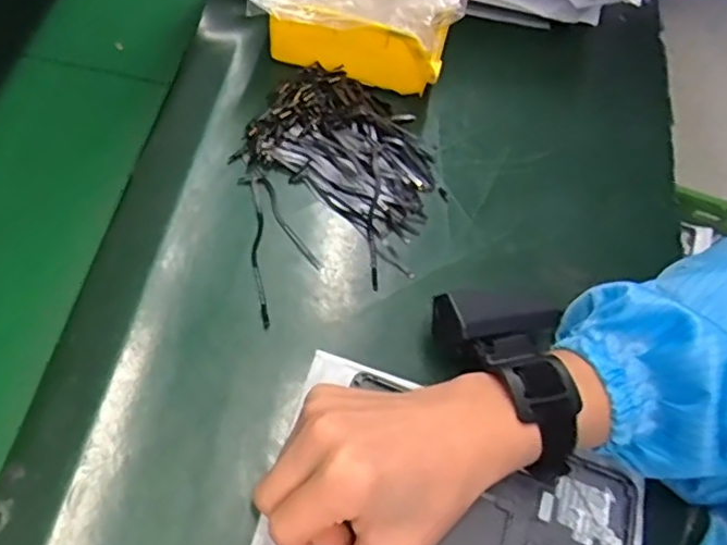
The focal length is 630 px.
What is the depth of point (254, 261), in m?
0.425
